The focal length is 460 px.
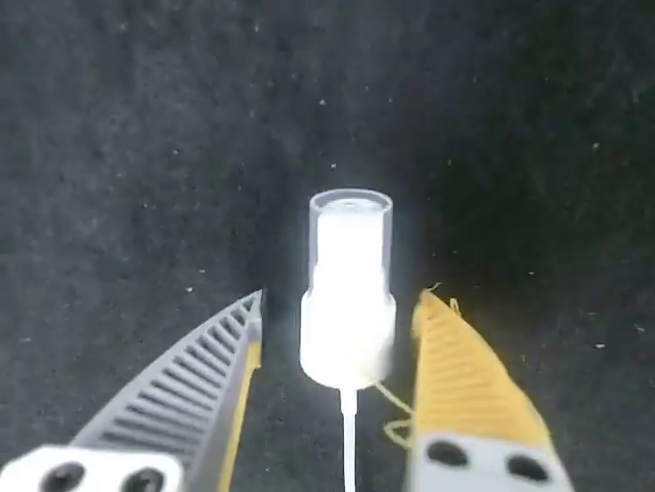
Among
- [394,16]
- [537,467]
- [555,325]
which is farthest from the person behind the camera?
[555,325]

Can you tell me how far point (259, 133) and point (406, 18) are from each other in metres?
0.046

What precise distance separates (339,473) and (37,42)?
0.165 meters

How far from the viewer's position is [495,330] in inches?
5.73

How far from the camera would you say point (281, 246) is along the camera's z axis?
138 mm

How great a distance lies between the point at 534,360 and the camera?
0.149 metres

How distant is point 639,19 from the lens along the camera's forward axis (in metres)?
0.109

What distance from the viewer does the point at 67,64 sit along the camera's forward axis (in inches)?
4.69

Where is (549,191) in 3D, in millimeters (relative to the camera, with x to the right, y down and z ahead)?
(64, -14, 127)

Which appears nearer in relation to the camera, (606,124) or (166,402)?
(166,402)

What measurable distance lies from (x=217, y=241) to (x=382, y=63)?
67mm

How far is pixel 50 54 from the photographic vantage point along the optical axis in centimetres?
11.9

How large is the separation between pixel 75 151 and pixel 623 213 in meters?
0.152

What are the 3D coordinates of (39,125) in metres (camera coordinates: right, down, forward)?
(-0.074, -0.031, 0.126)

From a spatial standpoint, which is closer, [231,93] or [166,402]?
[166,402]

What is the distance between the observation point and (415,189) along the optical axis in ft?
0.423

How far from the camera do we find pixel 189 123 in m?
0.124
